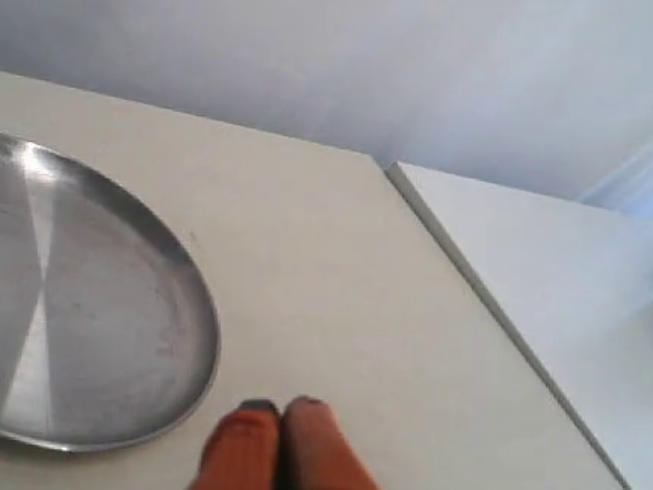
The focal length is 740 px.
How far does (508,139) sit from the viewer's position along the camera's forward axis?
4.406 feet

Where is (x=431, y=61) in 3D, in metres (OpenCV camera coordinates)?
(0.149, -0.262, 1.080)

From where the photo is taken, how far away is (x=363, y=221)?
0.87 meters

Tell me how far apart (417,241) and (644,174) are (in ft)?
3.26

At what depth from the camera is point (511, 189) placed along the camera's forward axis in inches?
52.96

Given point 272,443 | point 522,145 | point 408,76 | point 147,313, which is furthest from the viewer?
point 522,145

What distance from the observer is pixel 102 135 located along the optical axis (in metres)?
0.63

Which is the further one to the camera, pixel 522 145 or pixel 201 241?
pixel 522 145

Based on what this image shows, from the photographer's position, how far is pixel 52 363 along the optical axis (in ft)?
1.40

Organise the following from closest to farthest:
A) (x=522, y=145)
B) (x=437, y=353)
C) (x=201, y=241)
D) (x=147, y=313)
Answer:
(x=147, y=313), (x=201, y=241), (x=437, y=353), (x=522, y=145)

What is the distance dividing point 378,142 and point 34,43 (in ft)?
1.93

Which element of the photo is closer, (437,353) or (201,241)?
(201,241)

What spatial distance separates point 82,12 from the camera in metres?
0.73

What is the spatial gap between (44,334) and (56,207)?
119 millimetres

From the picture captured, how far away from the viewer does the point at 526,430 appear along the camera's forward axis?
0.77m

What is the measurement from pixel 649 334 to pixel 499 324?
47.7 cm

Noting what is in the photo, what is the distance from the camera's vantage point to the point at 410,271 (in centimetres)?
86.3

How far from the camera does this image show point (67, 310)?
1.520 ft

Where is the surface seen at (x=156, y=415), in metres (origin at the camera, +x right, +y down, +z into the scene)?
(-0.103, 0.103, 0.446)

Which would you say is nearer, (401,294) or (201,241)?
(201,241)

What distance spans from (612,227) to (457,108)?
0.64 meters

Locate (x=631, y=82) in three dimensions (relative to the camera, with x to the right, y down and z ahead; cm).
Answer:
(53.8, -28.8, 137.6)

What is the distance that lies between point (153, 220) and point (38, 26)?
0.28 meters
